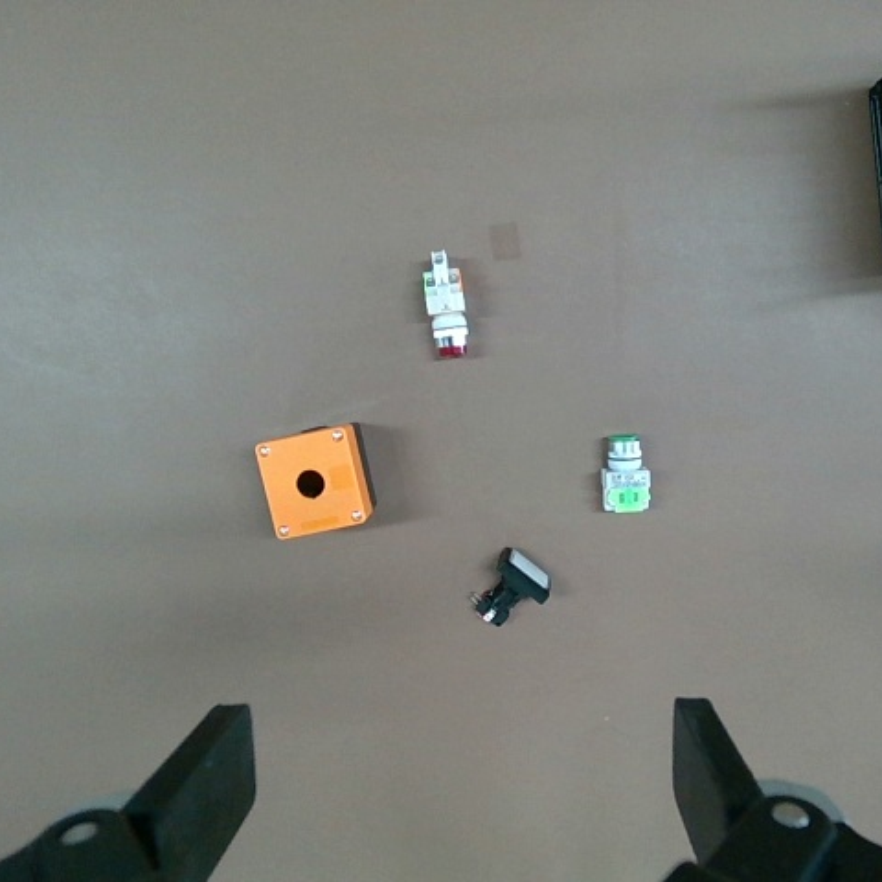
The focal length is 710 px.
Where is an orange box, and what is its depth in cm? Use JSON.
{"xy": [316, 482], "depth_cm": 55.7}
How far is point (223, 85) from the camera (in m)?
0.573
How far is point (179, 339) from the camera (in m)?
0.593
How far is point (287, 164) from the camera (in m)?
0.582
